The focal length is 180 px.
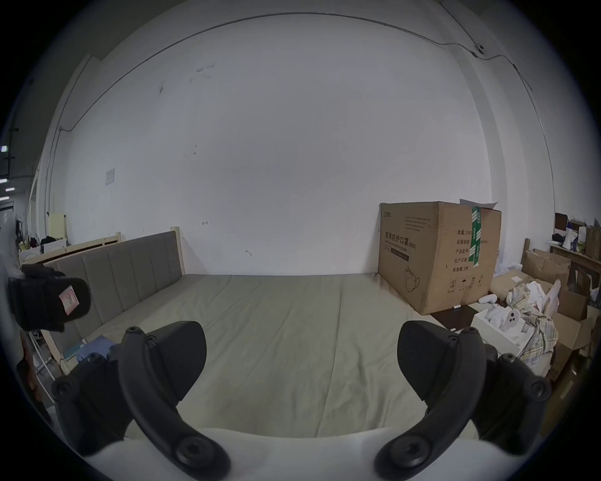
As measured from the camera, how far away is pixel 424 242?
0.661m

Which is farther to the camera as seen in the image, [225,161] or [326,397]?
[225,161]

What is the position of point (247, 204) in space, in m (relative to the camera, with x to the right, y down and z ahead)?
(-0.359, -0.250, 1.160)

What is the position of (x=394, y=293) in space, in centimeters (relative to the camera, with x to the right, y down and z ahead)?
(51.7, 29.1, 86.8)

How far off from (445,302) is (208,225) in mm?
1516

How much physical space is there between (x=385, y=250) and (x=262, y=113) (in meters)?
1.282

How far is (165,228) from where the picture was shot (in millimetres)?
1178

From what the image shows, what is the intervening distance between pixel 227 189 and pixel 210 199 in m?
0.150

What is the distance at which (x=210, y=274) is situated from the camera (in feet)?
4.061

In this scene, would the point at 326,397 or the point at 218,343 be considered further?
the point at 218,343

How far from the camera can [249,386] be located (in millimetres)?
360

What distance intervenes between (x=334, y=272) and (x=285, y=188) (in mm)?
662

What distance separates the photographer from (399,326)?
1.914 feet

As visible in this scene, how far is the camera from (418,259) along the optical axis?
706 millimetres

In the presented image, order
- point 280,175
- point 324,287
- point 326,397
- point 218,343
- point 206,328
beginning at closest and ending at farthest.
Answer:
point 326,397 < point 218,343 < point 206,328 < point 324,287 < point 280,175

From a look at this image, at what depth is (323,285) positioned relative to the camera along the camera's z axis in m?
1.039

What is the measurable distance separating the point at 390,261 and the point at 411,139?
93.4cm

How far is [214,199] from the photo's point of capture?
1.153 m

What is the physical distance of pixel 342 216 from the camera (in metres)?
1.164

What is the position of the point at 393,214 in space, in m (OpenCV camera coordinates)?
(0.557, -0.160, 0.968)

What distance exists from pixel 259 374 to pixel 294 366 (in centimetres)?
10.6

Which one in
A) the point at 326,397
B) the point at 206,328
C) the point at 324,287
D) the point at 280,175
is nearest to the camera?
the point at 326,397
